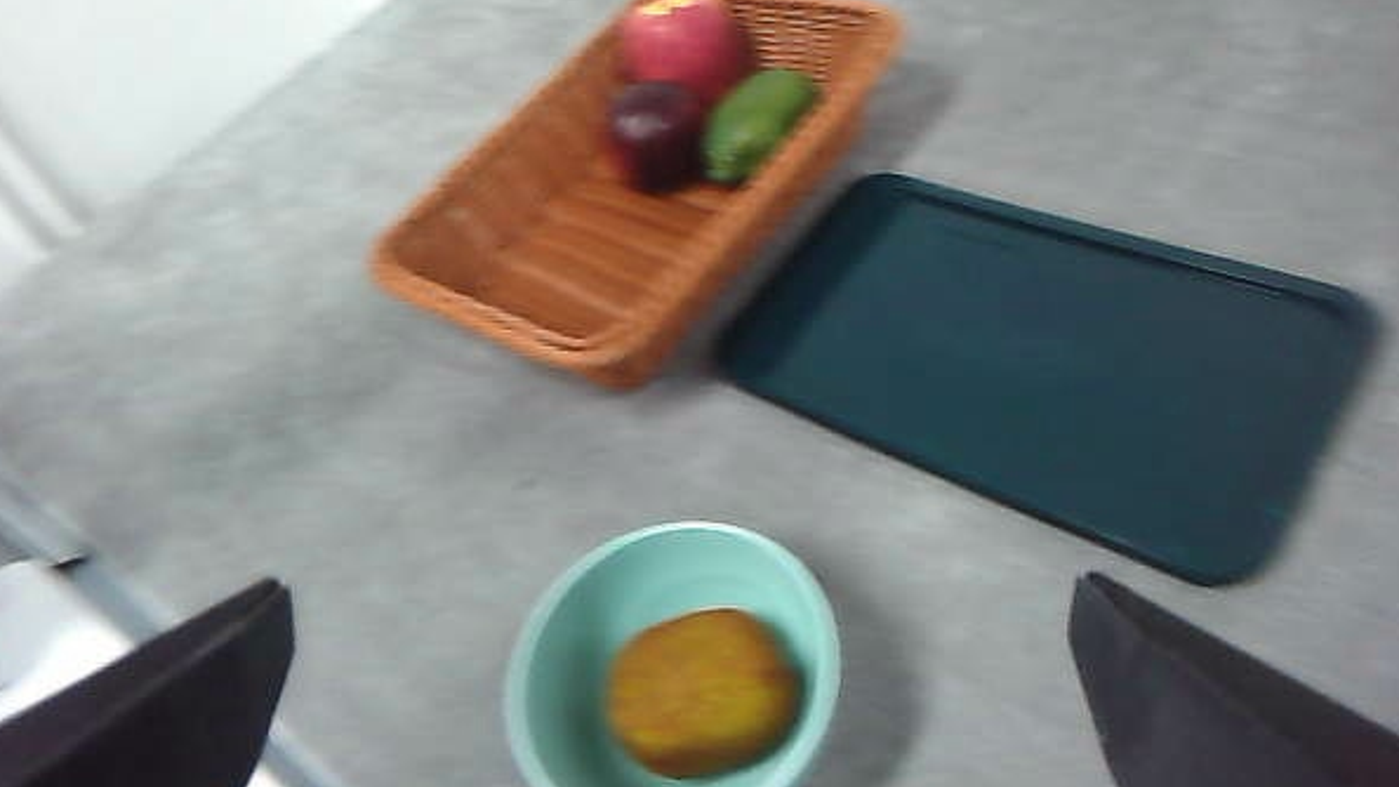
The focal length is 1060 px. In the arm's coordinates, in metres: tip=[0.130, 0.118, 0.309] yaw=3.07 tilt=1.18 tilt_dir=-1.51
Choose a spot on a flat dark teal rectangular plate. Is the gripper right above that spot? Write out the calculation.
Flat dark teal rectangular plate: pixel (1051, 366)
Going straight down, the gripper lands: below the picture
Offset right in the picture ≈ 0.092 m
Offset up in the picture ≈ 0.274 m
Picture right, in the arm's axes = (cos(yaw), sin(yaw)) = (cos(3.07), sin(3.07)) = (-0.997, 0.072)
Picture up, in the arm's axes = (-sin(yaw), cos(yaw)) = (-0.072, -0.997)
Move = offset right × picture right + offset up × picture up = 0.092 × (-0.997, 0.072) + 0.274 × (-0.072, -0.997) = (-0.111, -0.267) m
Goal = tip + move = (0.130, 0.118) + (-0.111, -0.267) = (0.019, -0.149) m
Length of the move = √((-0.111)² + (-0.267)²) = 0.289 m
Lined up (within 0.02 m)? 0.289 ≥ 0.02, so no
